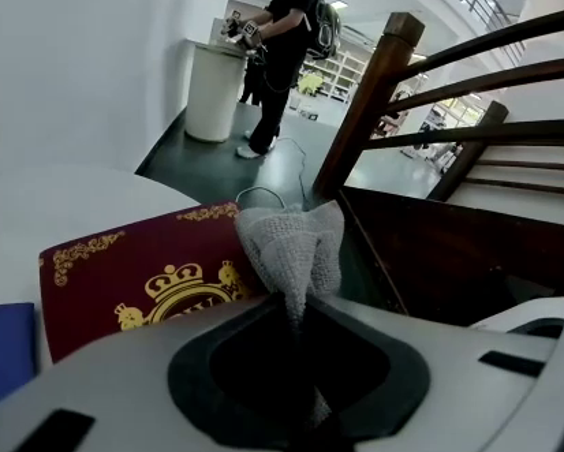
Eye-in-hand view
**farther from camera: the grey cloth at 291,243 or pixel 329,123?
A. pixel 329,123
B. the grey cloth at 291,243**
A

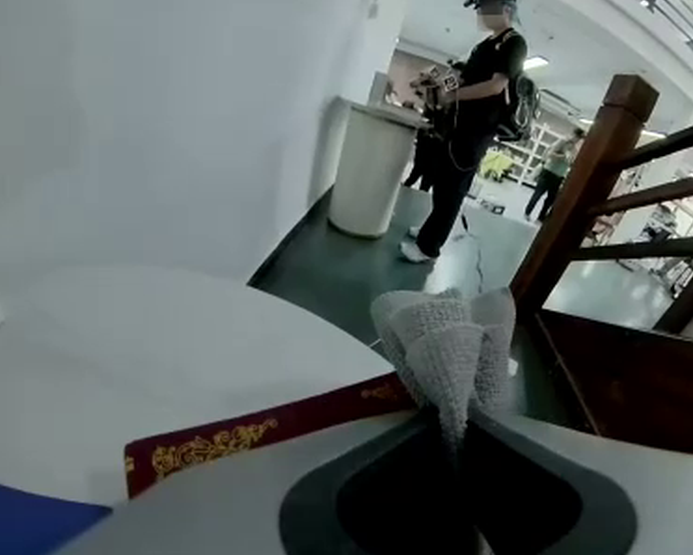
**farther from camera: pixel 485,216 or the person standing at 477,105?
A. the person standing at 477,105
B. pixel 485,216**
B

